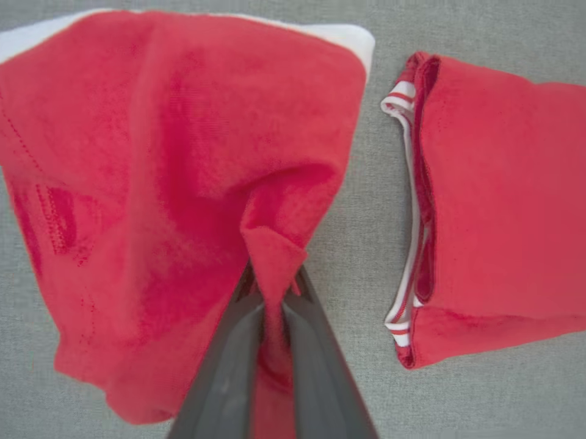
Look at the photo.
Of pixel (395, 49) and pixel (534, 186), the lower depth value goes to pixel (534, 186).
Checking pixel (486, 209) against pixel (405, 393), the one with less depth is pixel (486, 209).
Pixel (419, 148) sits 17 cm from the camera.
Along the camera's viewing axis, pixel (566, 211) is 17 cm out.
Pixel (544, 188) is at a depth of 17 cm.
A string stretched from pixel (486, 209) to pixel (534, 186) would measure 4 cm.
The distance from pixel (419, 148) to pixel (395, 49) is 8 cm.
